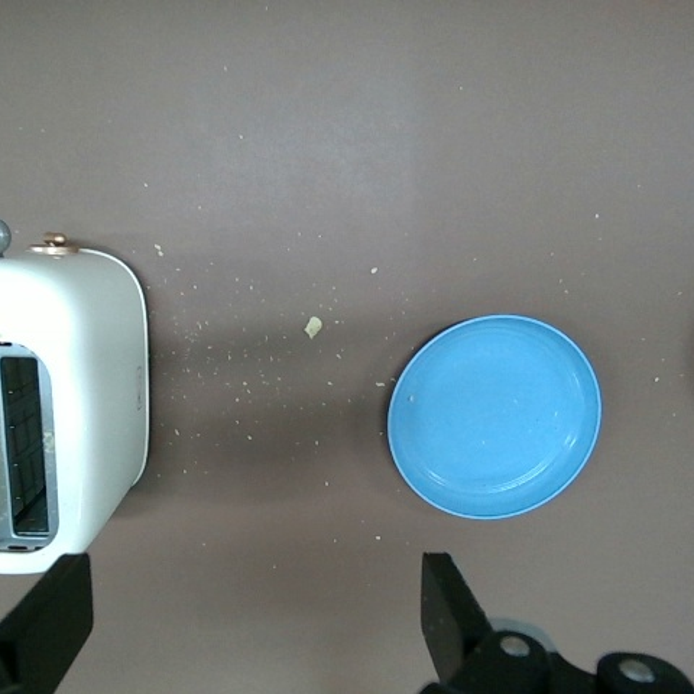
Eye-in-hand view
1. In a vertically flipped version of this photo, is the toaster on the right or left?
Left
2. For the toaster to come early in a sideways sweep across the picture, which side should the sweep start on, right or left?
Left
